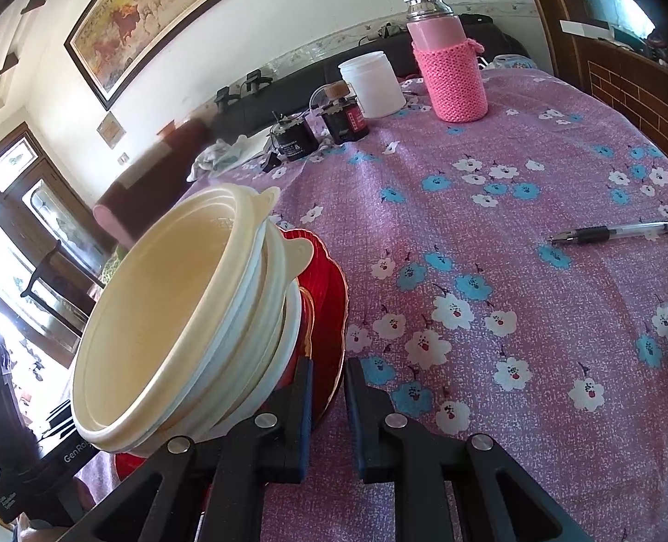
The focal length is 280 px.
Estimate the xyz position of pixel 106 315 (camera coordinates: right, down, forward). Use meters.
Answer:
(-0.149, 0.026, 0.139)

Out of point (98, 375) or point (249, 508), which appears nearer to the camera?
point (249, 508)

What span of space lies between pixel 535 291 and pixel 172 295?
224 mm

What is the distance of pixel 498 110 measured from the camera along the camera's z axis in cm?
29.0

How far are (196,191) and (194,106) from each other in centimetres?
157.9

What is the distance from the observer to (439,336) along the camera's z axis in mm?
144

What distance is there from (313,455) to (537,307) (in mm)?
148

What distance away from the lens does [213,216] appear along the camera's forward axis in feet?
0.466

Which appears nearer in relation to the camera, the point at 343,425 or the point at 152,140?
the point at 343,425

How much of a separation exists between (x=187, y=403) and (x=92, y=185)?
3569mm

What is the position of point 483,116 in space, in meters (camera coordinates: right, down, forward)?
(0.197, -0.206, 0.295)

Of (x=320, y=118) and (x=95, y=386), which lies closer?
(x=95, y=386)

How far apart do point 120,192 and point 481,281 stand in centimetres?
157.9

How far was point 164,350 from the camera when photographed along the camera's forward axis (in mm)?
149

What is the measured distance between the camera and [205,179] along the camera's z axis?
621 mm

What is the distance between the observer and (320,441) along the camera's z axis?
13.1 centimetres

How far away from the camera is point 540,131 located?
22.9 centimetres

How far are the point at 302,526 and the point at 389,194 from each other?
25.5 centimetres

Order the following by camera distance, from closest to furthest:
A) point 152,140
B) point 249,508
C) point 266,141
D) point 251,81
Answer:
point 249,508 → point 266,141 → point 251,81 → point 152,140

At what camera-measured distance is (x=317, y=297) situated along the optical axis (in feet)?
0.470

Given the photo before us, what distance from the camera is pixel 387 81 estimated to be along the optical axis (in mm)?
381

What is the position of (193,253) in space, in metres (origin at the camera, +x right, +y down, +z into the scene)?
(-0.086, -0.012, 0.158)

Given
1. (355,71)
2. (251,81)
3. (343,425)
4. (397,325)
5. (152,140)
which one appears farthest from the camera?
(152,140)
